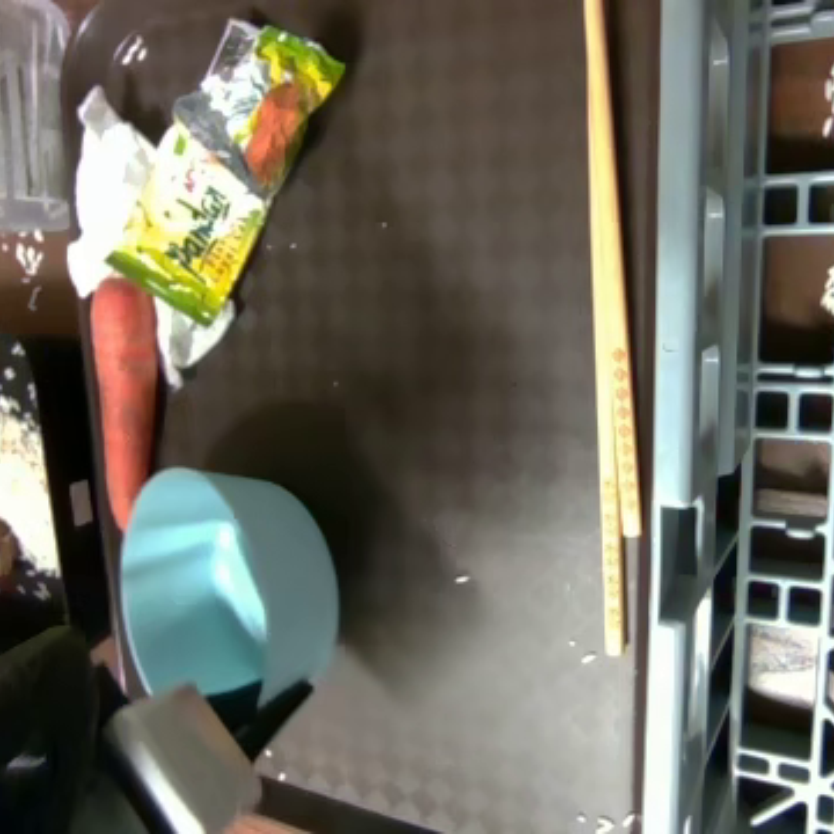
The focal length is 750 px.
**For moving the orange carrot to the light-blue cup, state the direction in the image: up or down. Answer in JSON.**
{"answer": "down"}

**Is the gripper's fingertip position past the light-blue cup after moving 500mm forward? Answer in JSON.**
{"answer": true}

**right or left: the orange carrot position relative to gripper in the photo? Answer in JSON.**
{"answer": "left"}

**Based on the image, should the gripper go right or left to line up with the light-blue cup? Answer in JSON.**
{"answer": "left"}

